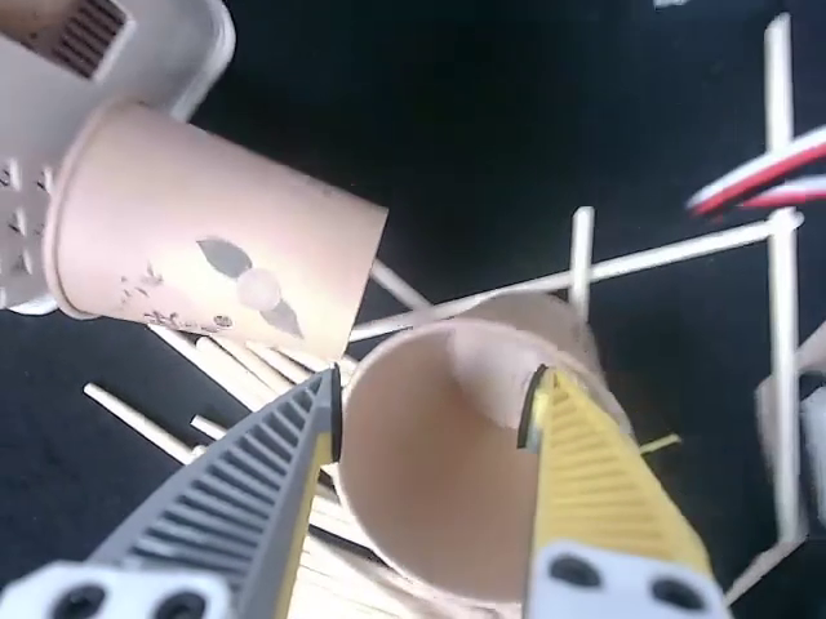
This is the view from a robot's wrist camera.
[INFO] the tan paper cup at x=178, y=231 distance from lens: 6 inches.
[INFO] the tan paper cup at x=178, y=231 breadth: 2 inches.
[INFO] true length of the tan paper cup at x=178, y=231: 3 inches.
